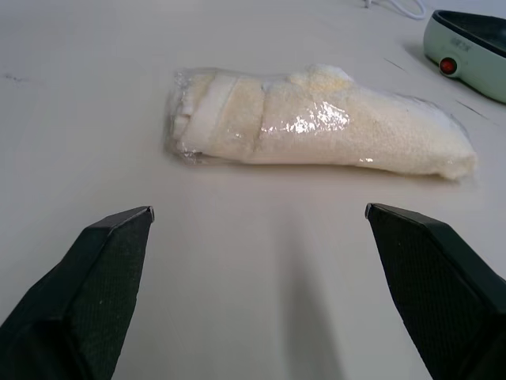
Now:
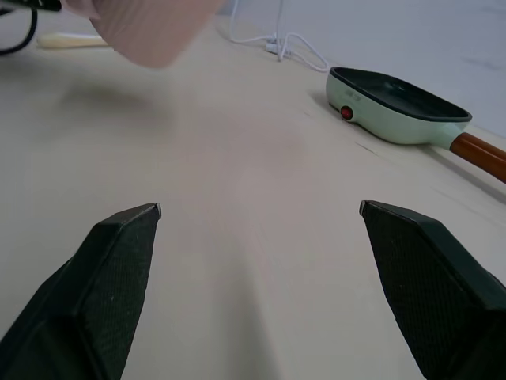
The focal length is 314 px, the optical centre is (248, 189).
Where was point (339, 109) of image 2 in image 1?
[438, 62]
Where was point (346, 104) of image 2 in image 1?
[449, 55]
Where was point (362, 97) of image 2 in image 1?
[472, 46]
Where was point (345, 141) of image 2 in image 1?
[445, 99]
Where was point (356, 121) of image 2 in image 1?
[460, 76]
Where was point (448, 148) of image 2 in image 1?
out of view
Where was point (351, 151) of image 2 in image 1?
[452, 111]
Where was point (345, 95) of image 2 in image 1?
[449, 44]
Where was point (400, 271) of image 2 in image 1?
on the gripper
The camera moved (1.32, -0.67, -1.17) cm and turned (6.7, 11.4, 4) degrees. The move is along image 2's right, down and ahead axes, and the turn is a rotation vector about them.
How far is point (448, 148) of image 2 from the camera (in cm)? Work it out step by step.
In image 1: out of view, so can't triangulate
Depth by eye ≈ 39.5 cm
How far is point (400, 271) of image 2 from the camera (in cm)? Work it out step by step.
In image 1: it moves with the camera, so can't triangulate
Depth by eye ≈ 7.8 cm
